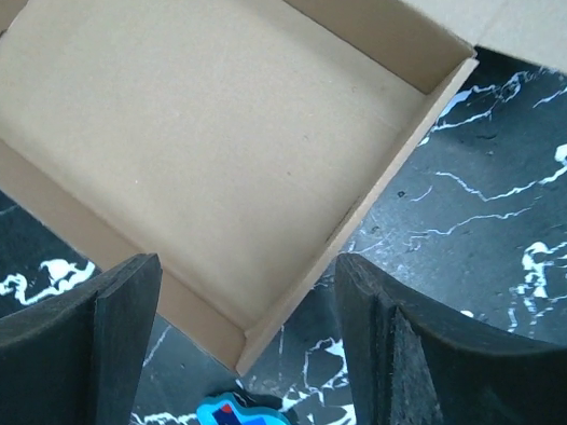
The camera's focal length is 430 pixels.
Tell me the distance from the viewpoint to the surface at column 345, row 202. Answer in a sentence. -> From the viewpoint of this photo, the surface at column 345, row 202 is 254 millimetres away.
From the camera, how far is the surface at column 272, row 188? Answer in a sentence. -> Judging by eye, the surface at column 272, row 188 is 257 millimetres from the camera.
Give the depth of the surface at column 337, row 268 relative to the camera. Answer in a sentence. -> Measured from the camera, the surface at column 337, row 268 is 149 millimetres away.
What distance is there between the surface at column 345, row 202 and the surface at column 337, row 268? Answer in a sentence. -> Taking depth into account, the surface at column 345, row 202 and the surface at column 337, row 268 are 110 millimetres apart.
